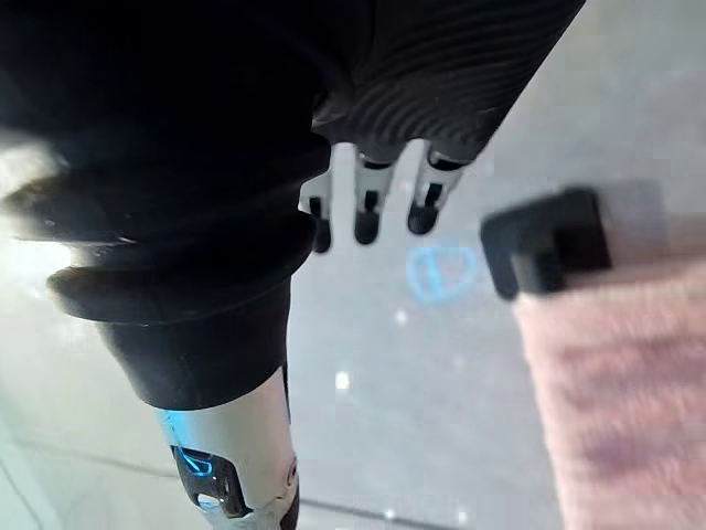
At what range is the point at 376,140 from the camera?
10.3 cm

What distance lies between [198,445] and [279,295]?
0.140 ft

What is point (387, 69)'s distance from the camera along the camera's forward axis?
73 mm

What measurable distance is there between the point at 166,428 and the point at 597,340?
253 millimetres

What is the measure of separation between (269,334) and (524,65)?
3.35 inches

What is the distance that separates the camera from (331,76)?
0.06m

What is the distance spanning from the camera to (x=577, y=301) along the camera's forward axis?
0.22 meters

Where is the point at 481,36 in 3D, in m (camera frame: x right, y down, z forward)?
(0.028, -0.049, 0.067)

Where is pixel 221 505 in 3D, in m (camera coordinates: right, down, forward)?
(-0.033, 0.060, 0.088)

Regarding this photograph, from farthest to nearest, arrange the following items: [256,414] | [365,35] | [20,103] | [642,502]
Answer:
[642,502]
[256,414]
[365,35]
[20,103]

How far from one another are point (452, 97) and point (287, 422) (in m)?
0.10

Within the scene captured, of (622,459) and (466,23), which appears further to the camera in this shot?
(622,459)

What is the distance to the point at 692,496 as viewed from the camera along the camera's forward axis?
0.19 metres

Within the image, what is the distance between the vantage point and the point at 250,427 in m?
0.09

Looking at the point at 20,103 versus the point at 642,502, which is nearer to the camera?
the point at 20,103

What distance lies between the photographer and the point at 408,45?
0.221 ft

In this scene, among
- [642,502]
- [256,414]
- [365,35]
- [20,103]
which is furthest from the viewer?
[642,502]

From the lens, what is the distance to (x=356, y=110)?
88 millimetres

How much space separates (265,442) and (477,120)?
10.7cm

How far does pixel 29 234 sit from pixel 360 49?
6.5 centimetres

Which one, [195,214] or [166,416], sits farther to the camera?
[166,416]

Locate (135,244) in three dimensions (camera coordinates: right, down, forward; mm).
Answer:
(-33, -5, 52)

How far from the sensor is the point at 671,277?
20.4 centimetres
